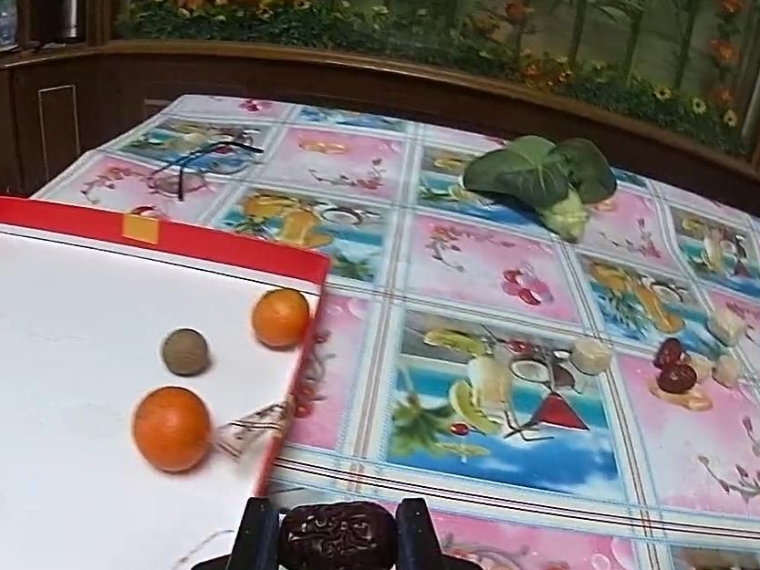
Q1. Camera-relative depth: does the leafy green vegetable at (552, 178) move closer or farther to get to the orange at (171, 420)?
A1. closer

Q2. In which direction, left or right, would the red-rimmed white tray at (40, 535) need to slide to be horizontally centred in this wrist-camera image?
A2. right

Q3. camera frame: the location of the red-rimmed white tray at (40, 535) relative to the orange at (171, 420), as left/right, up/down, forward/back distances?
A3. left 5.0 cm / down 4.4 cm / back 2.2 cm

Q4. Considering only the image's vertical axis, to reach the dark date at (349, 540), which way does the orange at (171, 420) need to move?
A4. down

Q5. Please say whether the leafy green vegetable appears left or right of the red-rimmed white tray at (40, 535) in the photo.
A5. right

Q6. To put the leafy green vegetable at the dark date, which way in the frame must it move? Answer with up or down.
A6. down

